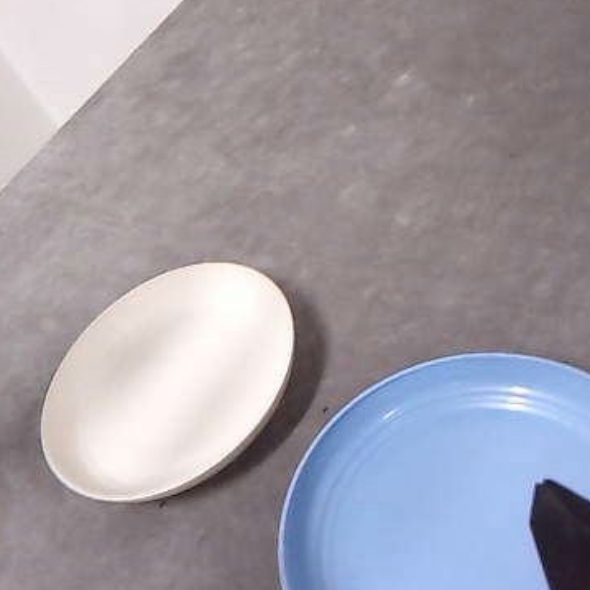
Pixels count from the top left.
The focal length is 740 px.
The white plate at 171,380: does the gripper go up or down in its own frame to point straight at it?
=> down
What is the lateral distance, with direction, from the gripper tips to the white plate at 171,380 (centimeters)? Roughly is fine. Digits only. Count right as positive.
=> -6
